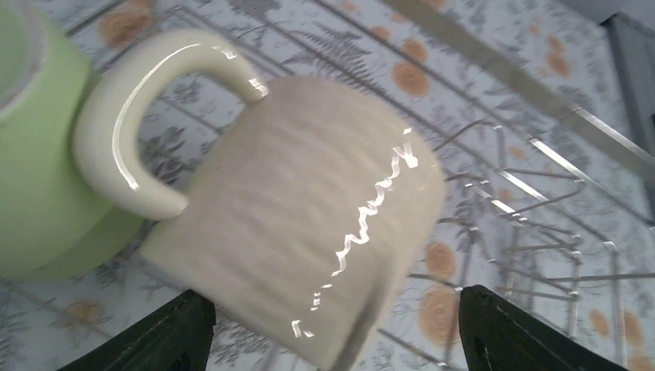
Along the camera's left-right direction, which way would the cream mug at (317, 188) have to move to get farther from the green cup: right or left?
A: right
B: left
A
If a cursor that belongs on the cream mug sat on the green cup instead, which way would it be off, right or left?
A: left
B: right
A
